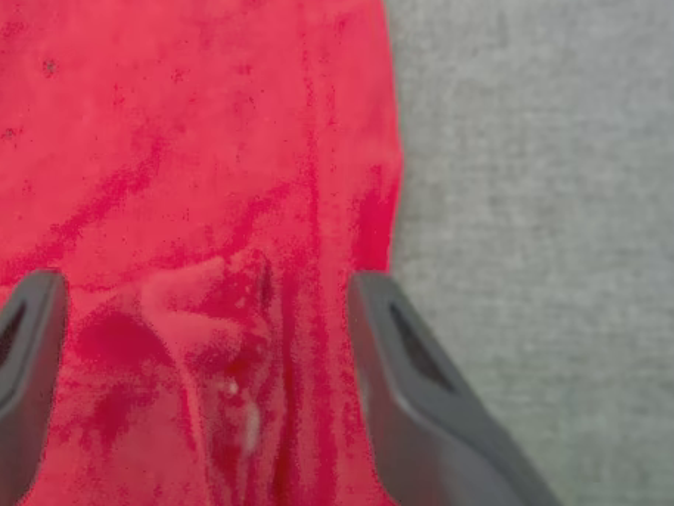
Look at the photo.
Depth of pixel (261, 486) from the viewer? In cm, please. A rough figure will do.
11 centimeters

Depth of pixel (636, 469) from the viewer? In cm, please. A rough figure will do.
12 centimeters

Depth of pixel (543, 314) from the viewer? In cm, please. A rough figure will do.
13 centimeters

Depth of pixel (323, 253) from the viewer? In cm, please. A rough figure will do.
13 centimeters

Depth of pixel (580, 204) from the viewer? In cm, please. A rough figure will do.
14 centimeters

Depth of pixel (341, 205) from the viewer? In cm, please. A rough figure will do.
13 centimeters

